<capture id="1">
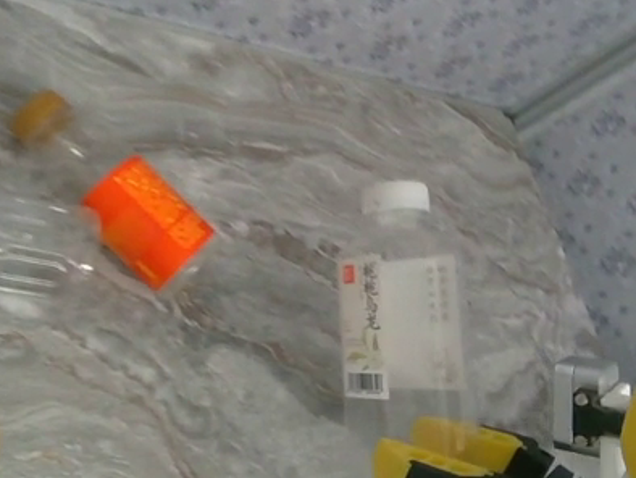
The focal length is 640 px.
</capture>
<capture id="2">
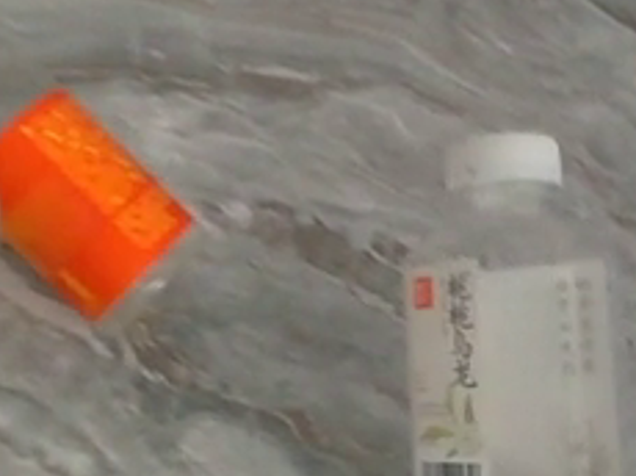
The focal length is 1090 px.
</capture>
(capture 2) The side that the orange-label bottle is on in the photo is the left.
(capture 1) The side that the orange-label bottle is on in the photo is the left.
